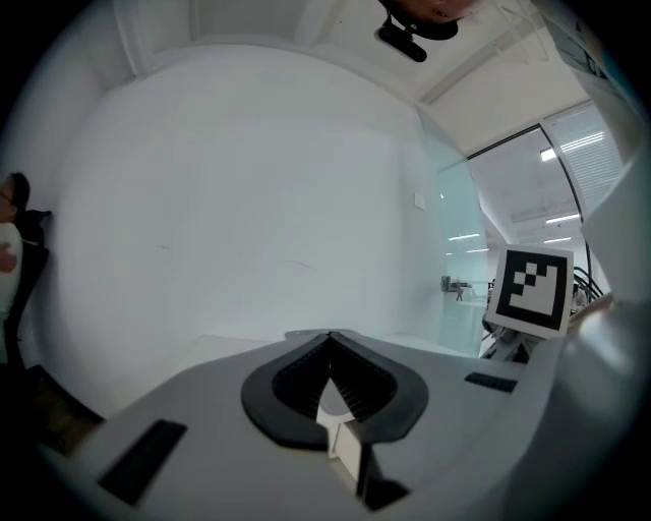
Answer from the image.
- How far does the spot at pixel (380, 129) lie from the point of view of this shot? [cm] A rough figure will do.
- Roughly 72 centimeters.
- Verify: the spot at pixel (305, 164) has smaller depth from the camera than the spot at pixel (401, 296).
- Yes.
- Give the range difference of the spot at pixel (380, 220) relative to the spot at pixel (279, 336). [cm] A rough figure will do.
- Roughly 19 centimeters.
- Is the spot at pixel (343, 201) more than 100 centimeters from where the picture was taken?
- No.
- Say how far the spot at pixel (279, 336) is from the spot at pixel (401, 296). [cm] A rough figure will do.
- Roughly 54 centimeters.
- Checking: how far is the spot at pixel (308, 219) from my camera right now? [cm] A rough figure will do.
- Roughly 52 centimeters.
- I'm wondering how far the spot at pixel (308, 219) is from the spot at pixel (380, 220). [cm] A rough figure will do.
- Roughly 32 centimeters.
